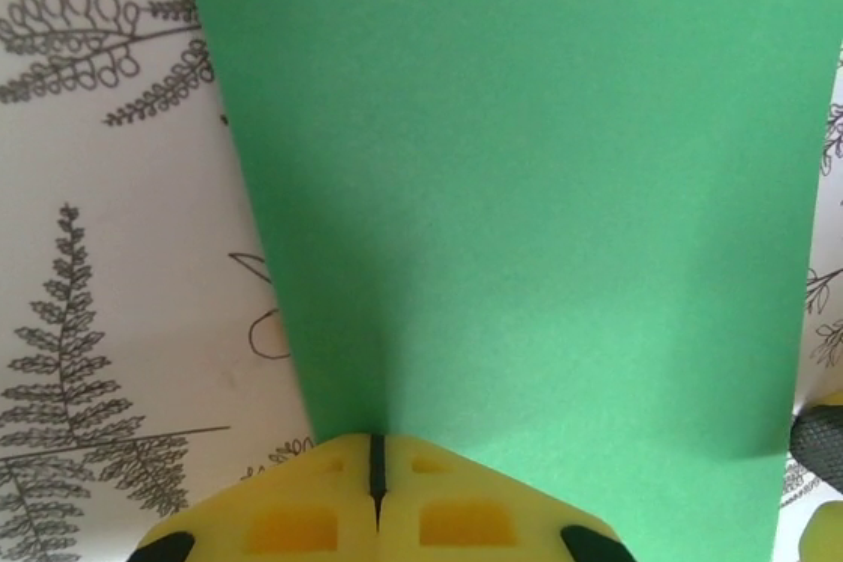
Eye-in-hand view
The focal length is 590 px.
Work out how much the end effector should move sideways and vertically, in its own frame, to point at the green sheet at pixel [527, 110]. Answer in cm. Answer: right: 2; up: 5
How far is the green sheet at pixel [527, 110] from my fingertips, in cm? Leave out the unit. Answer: 6
